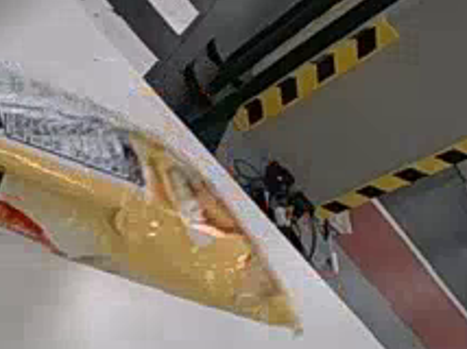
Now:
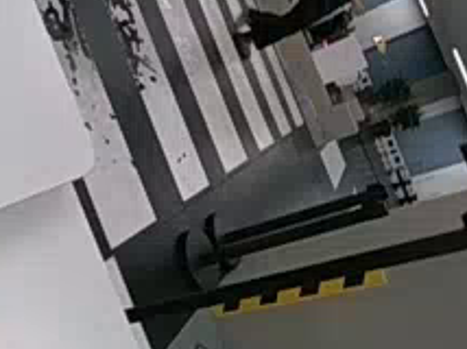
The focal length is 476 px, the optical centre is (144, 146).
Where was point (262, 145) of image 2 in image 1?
out of view
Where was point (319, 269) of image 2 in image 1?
[328, 31]
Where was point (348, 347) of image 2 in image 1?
[376, 113]
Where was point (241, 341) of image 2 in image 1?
[273, 145]
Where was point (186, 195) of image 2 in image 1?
[179, 28]
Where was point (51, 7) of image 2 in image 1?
out of view
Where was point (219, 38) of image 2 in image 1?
out of view
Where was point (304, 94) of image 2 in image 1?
out of view
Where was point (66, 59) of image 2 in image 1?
out of view
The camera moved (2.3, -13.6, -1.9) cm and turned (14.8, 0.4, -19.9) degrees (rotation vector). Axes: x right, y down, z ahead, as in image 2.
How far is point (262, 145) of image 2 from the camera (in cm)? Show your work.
Same point in image 1: out of view, so can't triangulate
Depth by eye ≈ 401.2 cm
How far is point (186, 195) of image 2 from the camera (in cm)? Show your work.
Same point in image 1: (179, 28)
Lens distortion: small
With the camera's turn undone = (179, 28) rotated by (-14.8, -0.4, 19.9) degrees = (191, 169)
Shift in y = 169 - 195 = -26 px
Pixels from centre = 169 - 146 = 23 px
Depth = (focal length · move down - pixels from centre · move ahead) / shift = (476 · (-13.6) - 23 · (-1.9)) / (-26) = (-6473.6 - (-43.7)) / (-26) = -6429.9 / (-26) = 247.3 cm
